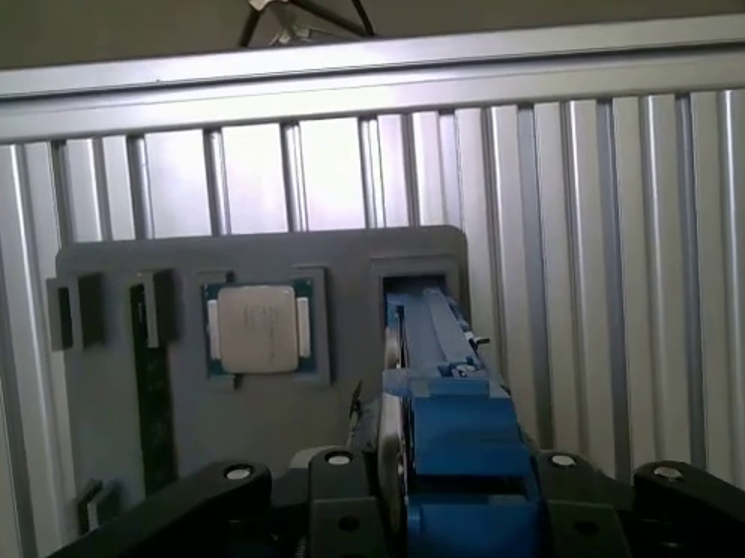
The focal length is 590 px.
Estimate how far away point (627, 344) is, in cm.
30.3
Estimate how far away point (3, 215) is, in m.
0.300
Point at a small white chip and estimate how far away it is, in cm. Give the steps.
Pixel: (256, 332)
Opposite edges: (212, 329), (298, 329)
Apparent size = 298 - 212 = 86 px
True size ~ 4.1 cm
Distance from the camera = focal length * true size / apparent size = 590 * 4.1 / 86 = 28.1 cm
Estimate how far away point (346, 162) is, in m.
0.298
